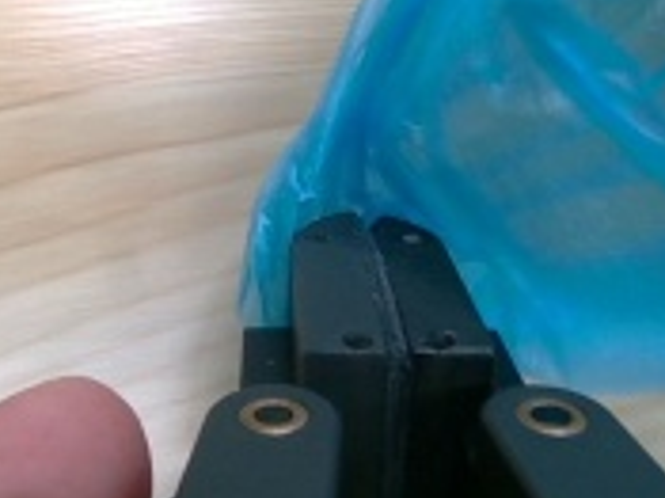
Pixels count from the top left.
**Range to point (146, 81)?
A: 133 mm
B: 212 mm**
A

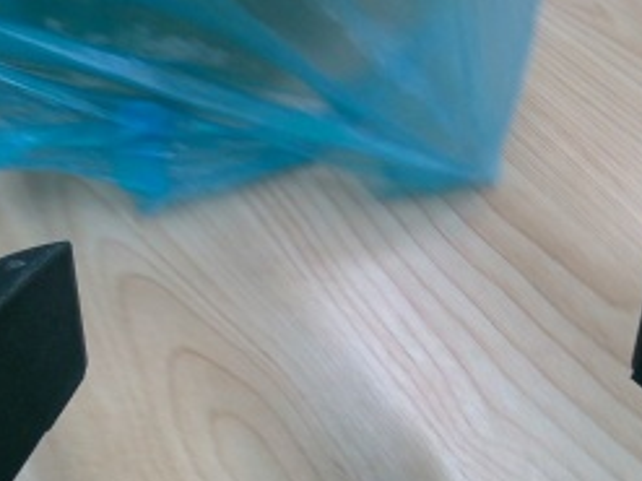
**Range to point (541, 107)?
A: 1049 mm
B: 368 mm
C: 621 mm
D: 218 mm**
D

